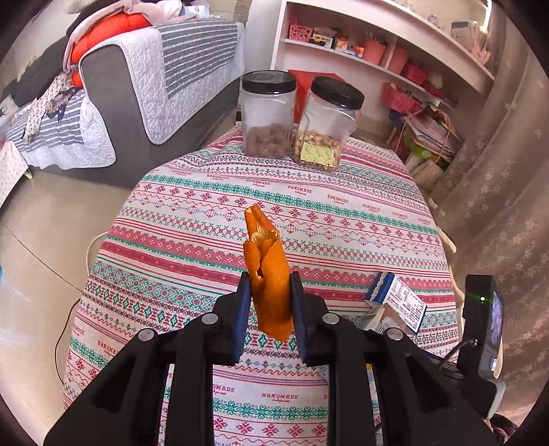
Prompt: Which is nearest the camera out of the point at (102,219) and the point at (152,360)?
A. the point at (102,219)
B. the point at (152,360)
Response: B

Prompt: Between the point at (204,85) and the point at (337,343), which is at greater depth?
A. the point at (337,343)
B. the point at (204,85)
Response: B

Prompt: Is it the case that the point at (355,94) lies farther from the camera than the point at (362,339)?
A. Yes
B. No
Response: A

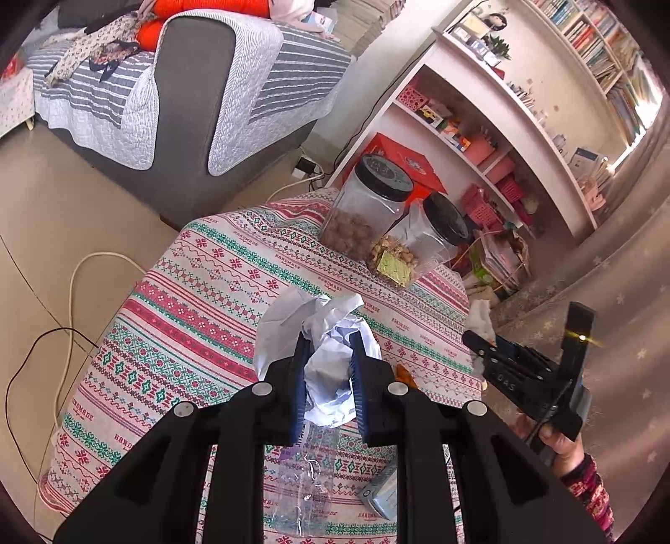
Prompt: Which is nearest the camera out of the point at (129,416) and the point at (443,368)?
A. the point at (443,368)
B. the point at (129,416)
Response: B

Prompt: Between the point at (344,229) and the point at (380,424), which is at greater depth?
A. the point at (380,424)
B. the point at (344,229)
Response: B

Prompt: Is it the case that the point at (450,137) lies farther from the camera than the point at (302,361)?
A. Yes
B. No
Response: A

